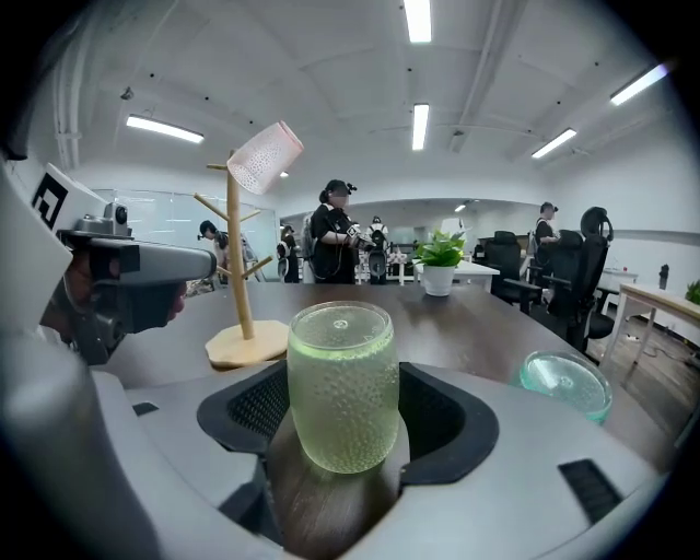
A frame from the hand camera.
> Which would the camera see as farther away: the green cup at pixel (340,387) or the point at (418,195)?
The point at (418,195)
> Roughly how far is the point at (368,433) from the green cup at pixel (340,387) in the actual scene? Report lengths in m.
~0.04 m
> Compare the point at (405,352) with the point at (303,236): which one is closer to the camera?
The point at (405,352)
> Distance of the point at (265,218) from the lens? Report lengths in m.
~4.39 m
